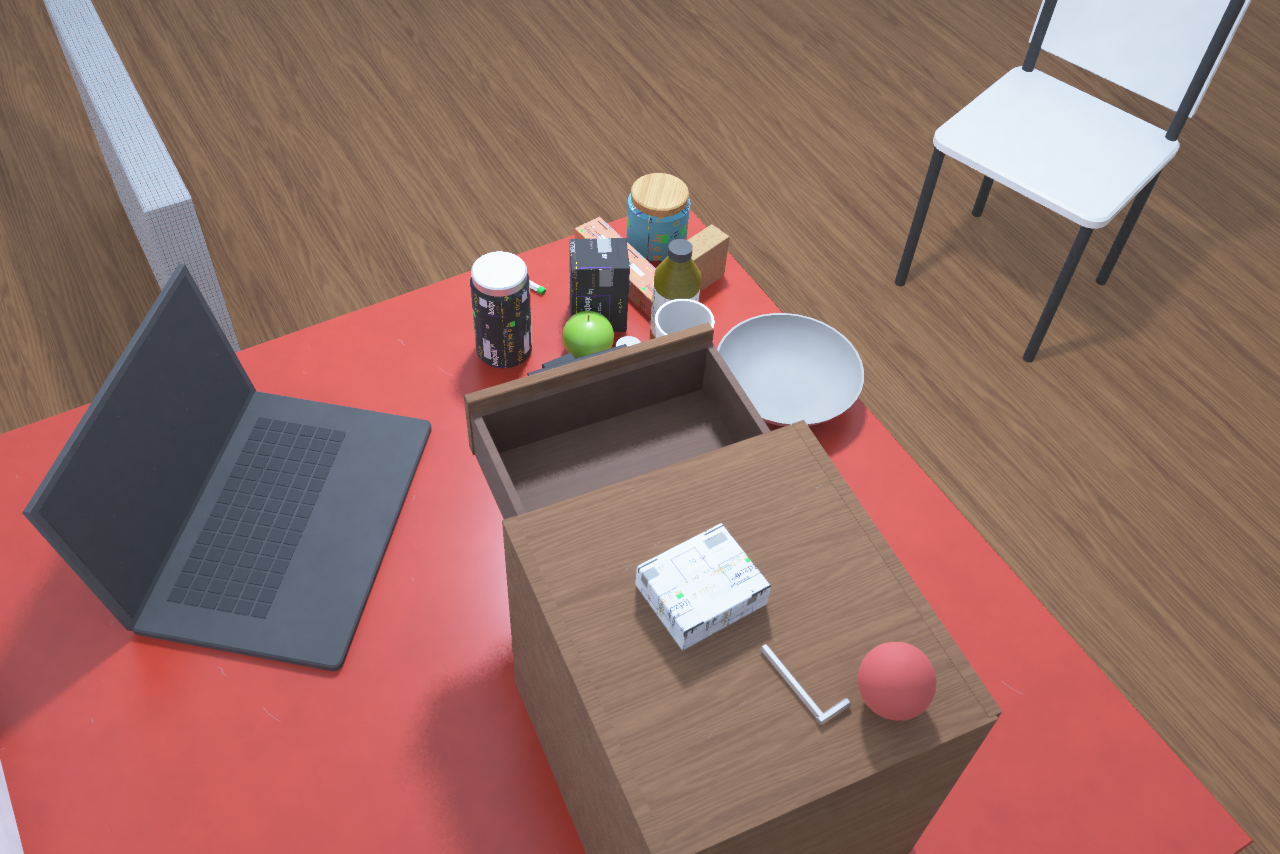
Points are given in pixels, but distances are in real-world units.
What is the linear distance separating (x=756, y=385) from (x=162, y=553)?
29.14 inches

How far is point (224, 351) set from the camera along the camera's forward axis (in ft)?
4.524

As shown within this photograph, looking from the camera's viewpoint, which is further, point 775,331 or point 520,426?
point 775,331

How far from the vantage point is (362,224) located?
3.055m

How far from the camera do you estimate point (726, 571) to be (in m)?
0.941

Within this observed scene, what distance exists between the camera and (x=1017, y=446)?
268.3cm

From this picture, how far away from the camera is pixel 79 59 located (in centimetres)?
240.8

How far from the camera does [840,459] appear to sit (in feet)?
4.729

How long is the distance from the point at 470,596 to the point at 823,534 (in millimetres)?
464

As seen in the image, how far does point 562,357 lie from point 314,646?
0.473m

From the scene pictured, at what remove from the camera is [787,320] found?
153.7 centimetres

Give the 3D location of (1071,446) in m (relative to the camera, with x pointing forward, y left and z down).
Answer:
(2.690, -1.000, 0.045)

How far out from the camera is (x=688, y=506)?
3.332ft

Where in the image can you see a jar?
[501,309]

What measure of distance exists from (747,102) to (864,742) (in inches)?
112.59

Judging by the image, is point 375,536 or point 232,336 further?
point 232,336

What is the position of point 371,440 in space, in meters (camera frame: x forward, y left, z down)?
(1.411, 0.326, 0.016)
